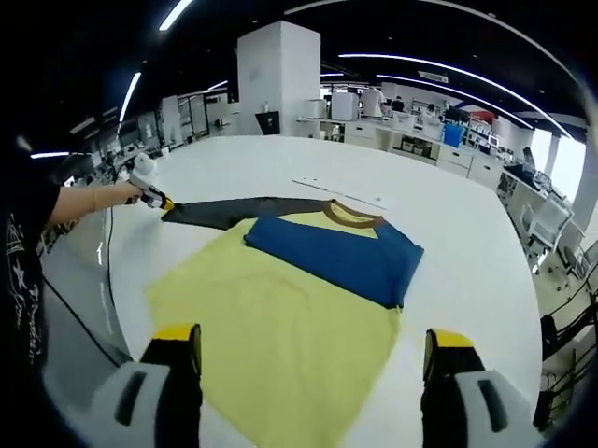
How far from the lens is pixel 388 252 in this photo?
0.324 metres

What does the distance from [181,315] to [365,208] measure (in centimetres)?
43.0

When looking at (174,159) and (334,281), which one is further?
(174,159)

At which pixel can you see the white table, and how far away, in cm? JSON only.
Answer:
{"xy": [467, 233], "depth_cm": 37.0}

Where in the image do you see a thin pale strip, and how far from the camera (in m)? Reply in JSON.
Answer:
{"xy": [336, 191], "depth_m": 0.515}

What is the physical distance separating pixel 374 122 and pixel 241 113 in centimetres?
189.0

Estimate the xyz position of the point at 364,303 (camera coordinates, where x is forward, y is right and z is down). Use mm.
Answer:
(251, 77, 90)

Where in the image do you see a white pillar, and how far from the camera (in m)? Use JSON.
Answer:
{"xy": [276, 80], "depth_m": 1.800}

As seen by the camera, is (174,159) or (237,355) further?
(174,159)

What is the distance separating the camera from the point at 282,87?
1.821m

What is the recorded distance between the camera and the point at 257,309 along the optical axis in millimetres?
246

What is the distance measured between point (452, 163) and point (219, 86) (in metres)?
6.391

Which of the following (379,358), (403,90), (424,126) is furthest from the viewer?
(403,90)

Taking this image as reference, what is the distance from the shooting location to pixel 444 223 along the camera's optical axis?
1.317 feet

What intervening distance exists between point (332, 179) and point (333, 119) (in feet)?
5.971

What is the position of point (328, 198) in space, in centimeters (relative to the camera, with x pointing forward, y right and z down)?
(48.8, 5.0, -10.0)

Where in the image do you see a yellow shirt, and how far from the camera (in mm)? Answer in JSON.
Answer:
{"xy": [272, 327], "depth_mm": 227}

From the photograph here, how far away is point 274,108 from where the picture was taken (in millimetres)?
2049

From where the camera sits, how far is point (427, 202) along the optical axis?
483 millimetres

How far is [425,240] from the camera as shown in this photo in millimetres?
354

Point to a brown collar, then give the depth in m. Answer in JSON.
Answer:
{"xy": [350, 217], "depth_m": 0.411}

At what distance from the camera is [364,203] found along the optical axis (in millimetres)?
466
